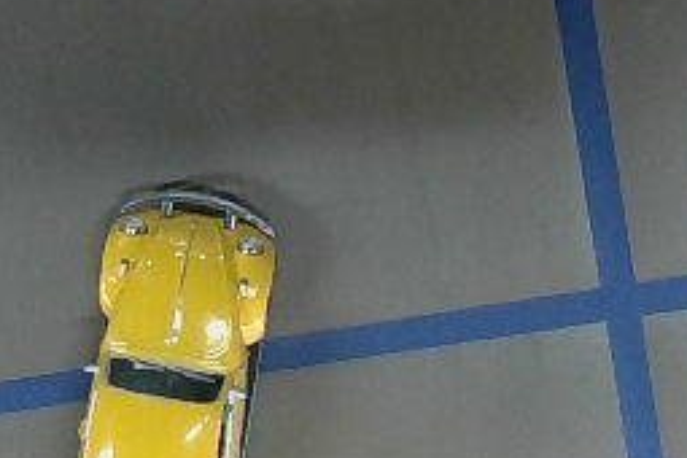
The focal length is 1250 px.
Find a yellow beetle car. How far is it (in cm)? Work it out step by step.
Pixel: (189, 254)
Opposite edges: (93, 388), (248, 411)
Span in pixels = sqrt((248 - 93)^2 + (411 - 388)^2) = 157 px
Actual span: about 4.2 cm
Depth = focal length * actual span / span in pixels = 1250 * 4.2 / 157 = 33.4 cm
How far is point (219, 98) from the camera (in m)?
0.354
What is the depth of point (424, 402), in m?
0.365
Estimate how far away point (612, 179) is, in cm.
35.0
